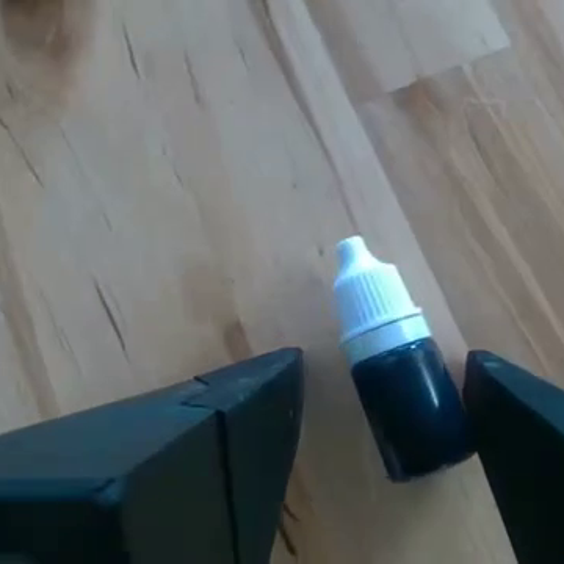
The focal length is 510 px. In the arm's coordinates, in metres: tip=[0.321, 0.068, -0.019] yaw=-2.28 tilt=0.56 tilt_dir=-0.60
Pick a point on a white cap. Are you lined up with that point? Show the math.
White cap: pixel (375, 298)
Going straight down, the gripper lands at: (393, 369)
Offset right in the picture ≈ -0.004 m
Offset up in the picture ≈ 0.012 m
Picture right, in the arm's axes = (cos(yaw), sin(yaw)) = (cos(-2.28), sin(-2.28)) = (-0.651, -0.759)
Picture up, in the arm's axes = (-sin(yaw), cos(yaw)) = (0.759, -0.651)
Move = offset right × picture right + offset up × picture up = -0.004 × (-0.651, -0.759) + 0.012 × (0.759, -0.651) = (0.012, -0.005) m
Target = tip + move = (0.321, 0.068) + (0.012, -0.005) = (0.333, 0.063) m
Length of the move = √(0.012² + (-0.005)²) = 0.013 m
Lined up (within 0.02 m)? 0.013 < 0.02, so yes
